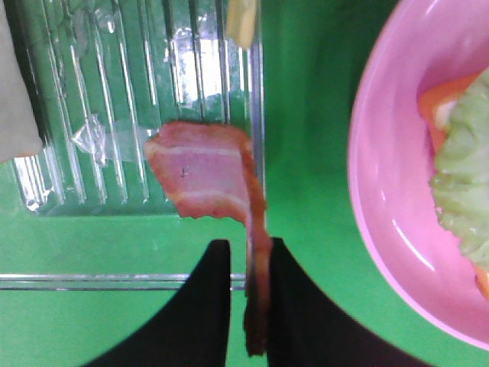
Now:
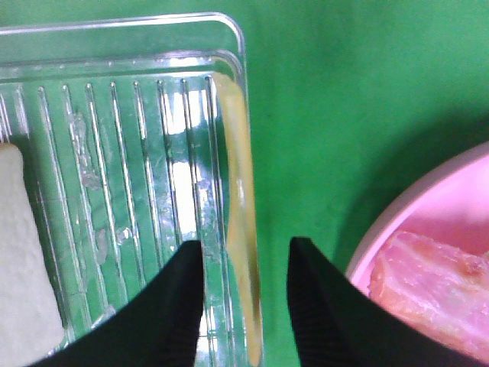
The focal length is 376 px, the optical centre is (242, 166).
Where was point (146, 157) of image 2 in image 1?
out of view
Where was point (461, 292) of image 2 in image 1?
out of view
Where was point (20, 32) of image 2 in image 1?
out of view
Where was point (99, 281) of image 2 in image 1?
[79, 81]
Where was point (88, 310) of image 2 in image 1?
[68, 118]
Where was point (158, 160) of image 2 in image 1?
out of view
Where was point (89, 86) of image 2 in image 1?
out of view
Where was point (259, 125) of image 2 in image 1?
out of view
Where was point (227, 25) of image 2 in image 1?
out of view
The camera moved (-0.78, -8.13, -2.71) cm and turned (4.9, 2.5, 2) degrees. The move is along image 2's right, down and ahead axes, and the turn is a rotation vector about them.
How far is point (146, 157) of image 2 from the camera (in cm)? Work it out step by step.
Same point in image 1: out of view, so can't triangulate
Depth by eye ≈ 18.3 cm
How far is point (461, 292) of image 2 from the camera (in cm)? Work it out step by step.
Same point in image 1: out of view, so can't triangulate
Depth by eye ≈ 16.8 cm
